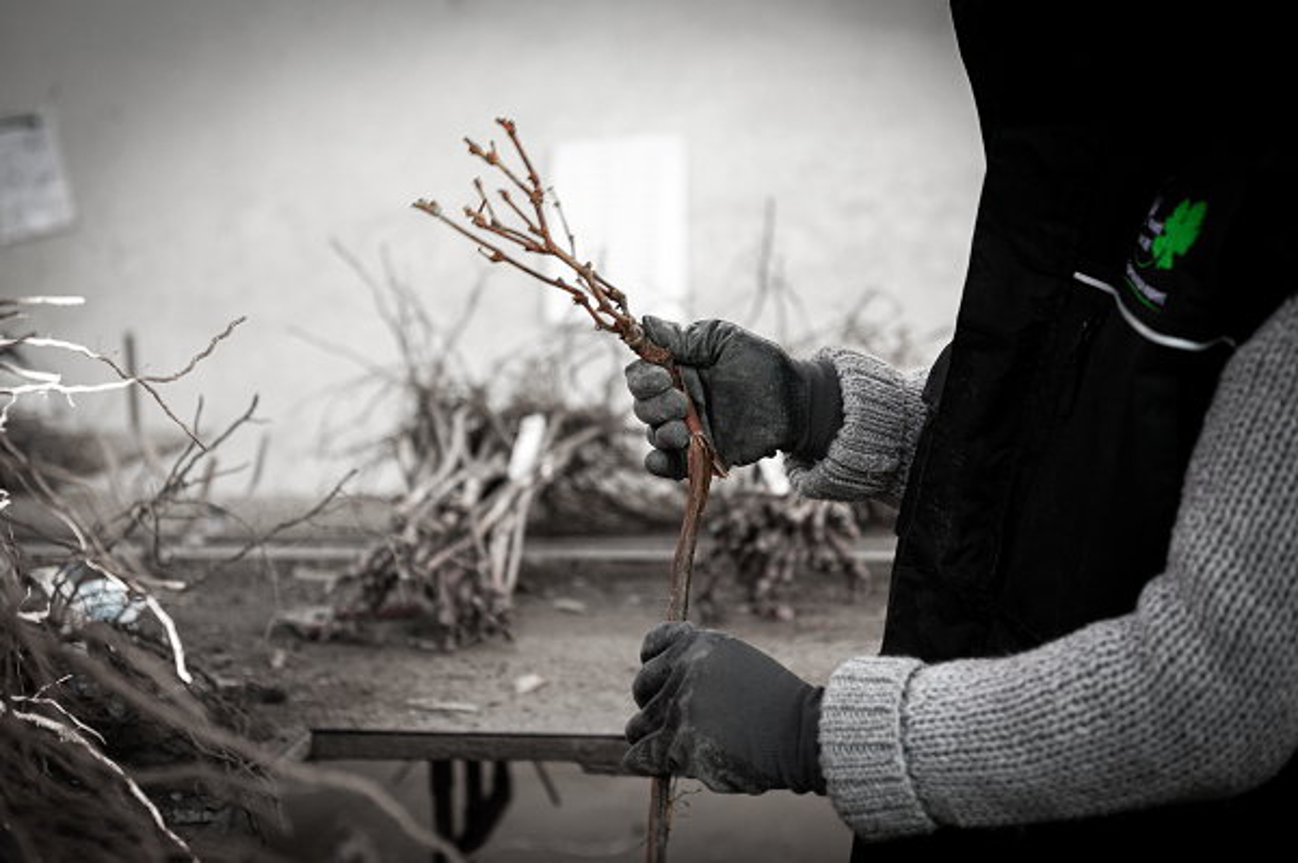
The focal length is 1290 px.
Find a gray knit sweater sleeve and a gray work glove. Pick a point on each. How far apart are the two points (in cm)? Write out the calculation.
Gray knit sweater sleeve: pixel (866, 433), depth: about 83.0 cm
Gray work glove: pixel (732, 396), depth: about 86.4 cm
Gap in the image plane: about 8.7 cm
Depth gap = 86.4 - 83.0 = 3.4 cm
Distance = sqrt(gap in the image plane^2 + depth gap^2) = sqrt(8.7^2 + 3.4^2) = 9.3 cm
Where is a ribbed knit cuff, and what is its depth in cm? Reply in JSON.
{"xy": [870, 749], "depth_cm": 63.5}
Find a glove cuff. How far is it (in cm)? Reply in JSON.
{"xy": [820, 407], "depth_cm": 86.0}
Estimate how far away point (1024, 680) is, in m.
0.61
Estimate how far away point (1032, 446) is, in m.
0.68
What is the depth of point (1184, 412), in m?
0.60
